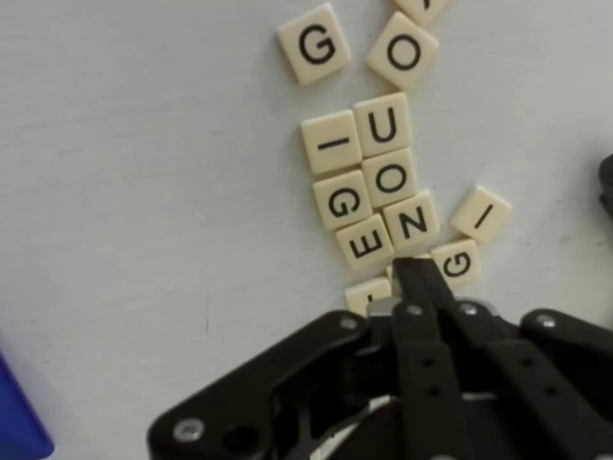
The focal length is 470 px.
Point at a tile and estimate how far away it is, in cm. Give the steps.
Location: (310, 35)
Edges: (288, 57), (341, 32)
Size in pixels = √((341 - 288)² + (57 - 32)²) = 59 px
Real size ≈ 1.9 cm
Depth = focal length · real size / size in pixels = 470 · 1.9 / 59 = 15.1 cm
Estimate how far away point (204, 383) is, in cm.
20.0
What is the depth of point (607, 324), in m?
0.231
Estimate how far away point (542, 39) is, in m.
0.164
